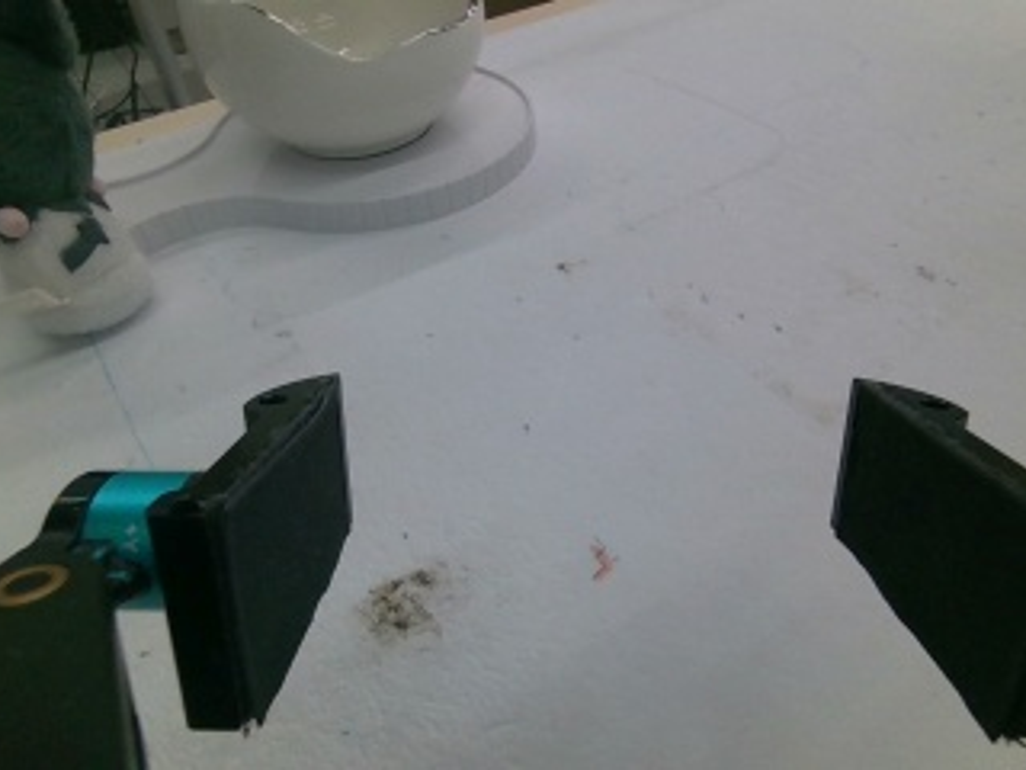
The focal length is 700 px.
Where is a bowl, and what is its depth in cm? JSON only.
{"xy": [338, 72], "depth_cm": 28.1}
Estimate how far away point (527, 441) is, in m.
0.219
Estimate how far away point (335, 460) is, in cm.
9.6
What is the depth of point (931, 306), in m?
0.261
